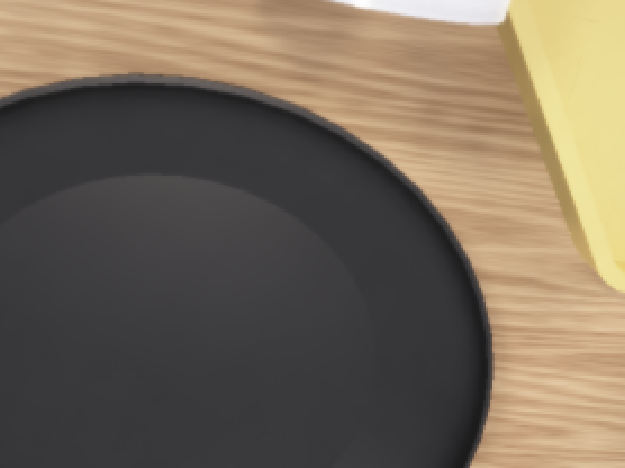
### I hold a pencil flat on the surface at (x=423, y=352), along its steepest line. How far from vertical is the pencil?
67 degrees

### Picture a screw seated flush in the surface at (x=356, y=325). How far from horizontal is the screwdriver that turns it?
90 degrees

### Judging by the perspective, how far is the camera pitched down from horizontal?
65 degrees

